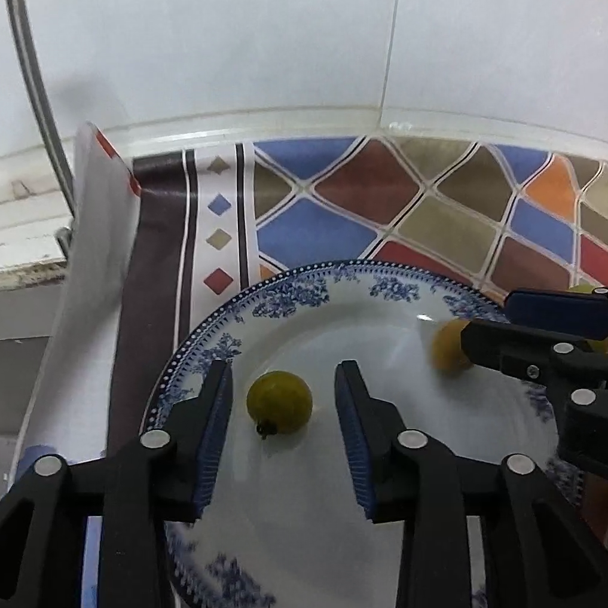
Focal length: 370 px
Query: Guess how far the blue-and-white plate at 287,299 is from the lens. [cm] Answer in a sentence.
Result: The range from the camera to the blue-and-white plate at 287,299 is 20.0 centimeters.
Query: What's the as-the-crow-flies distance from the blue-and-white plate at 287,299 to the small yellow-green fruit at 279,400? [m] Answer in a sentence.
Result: The real-world distance between the blue-and-white plate at 287,299 and the small yellow-green fruit at 279,400 is approximately 0.067 meters.
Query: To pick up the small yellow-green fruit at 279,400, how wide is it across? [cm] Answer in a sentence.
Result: Measured across, the small yellow-green fruit at 279,400 comes to 2.9 centimeters.
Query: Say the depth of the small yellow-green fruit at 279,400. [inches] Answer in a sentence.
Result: Relative to the camera, the small yellow-green fruit at 279,400 sits at a depth of 5.7 inches.
